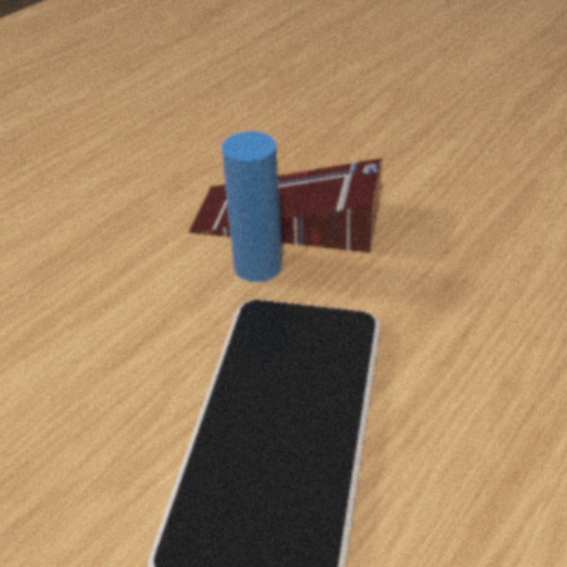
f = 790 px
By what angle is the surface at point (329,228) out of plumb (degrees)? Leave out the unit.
0
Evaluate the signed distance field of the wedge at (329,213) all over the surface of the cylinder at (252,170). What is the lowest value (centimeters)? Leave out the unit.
0.7
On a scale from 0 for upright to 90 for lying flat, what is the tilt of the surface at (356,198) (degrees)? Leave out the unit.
73
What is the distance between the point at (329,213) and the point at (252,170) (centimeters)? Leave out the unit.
6.5
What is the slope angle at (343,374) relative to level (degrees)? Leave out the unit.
0
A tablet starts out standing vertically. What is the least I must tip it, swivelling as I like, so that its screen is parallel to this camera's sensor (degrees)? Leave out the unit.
43
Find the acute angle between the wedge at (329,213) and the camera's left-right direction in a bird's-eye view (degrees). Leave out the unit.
12
